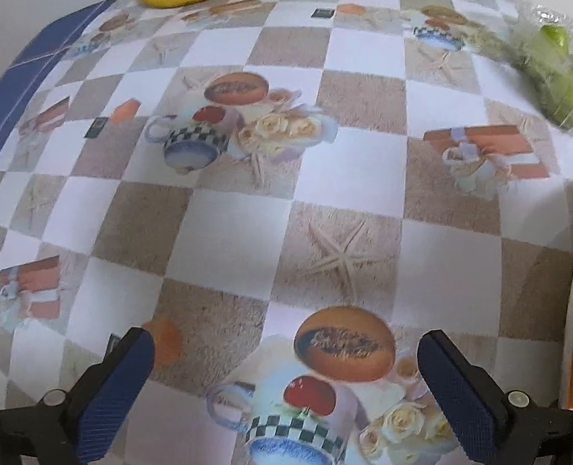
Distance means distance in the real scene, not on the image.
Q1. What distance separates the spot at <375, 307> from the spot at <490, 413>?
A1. 10.2 centimeters

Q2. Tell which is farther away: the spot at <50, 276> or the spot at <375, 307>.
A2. the spot at <50, 276>

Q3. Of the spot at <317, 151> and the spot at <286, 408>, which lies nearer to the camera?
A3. the spot at <286, 408>

